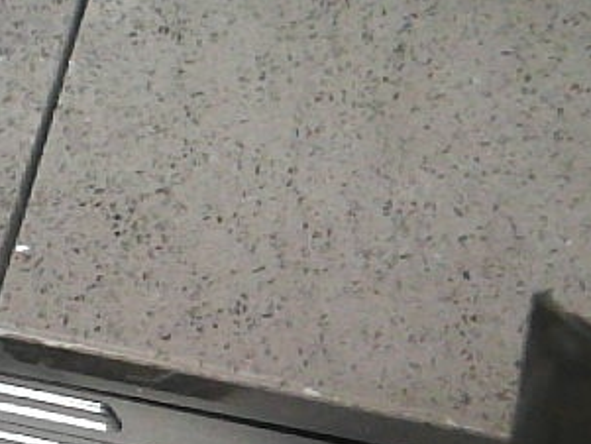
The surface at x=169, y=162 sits 0.307 meters from the camera.
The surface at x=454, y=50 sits 0.328 meters from the camera.
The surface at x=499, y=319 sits 0.297 meters from the camera.
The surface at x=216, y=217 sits 0.302 meters from the camera.
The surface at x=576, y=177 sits 0.315 meters from the camera.
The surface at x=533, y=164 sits 0.315 meters from the camera.
